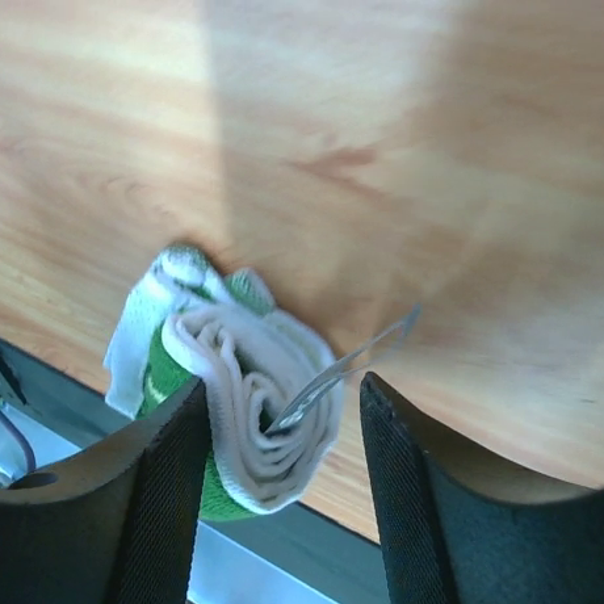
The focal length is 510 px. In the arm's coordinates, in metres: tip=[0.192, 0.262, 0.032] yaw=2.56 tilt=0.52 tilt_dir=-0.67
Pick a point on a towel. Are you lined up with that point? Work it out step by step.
Towel: at (193, 322)
Going straight down, the gripper lands at: (287, 382)
Offset right in the image ~ -0.031 m
Offset up in the image ~ 0.009 m
Image right, in the arm's axes = (cos(yaw), sin(yaw)) = (cos(2.56), sin(2.56)) = (-0.836, 0.549)
Image up, in the arm's axes = (-sin(yaw), cos(yaw)) = (-0.549, -0.836)
Move = offset right * image right + offset up * image up = -0.031 * (-0.836, 0.549) + 0.009 * (-0.549, -0.836) = (0.021, -0.025) m
Goal = tip + move = (0.192, 0.262) + (0.021, -0.025) = (0.213, 0.237) m
Distance to move = sqrt(0.021**2 + (-0.025)**2) = 0.033 m
Lined up (within 0.02 m)? 0.033 >= 0.02, so no
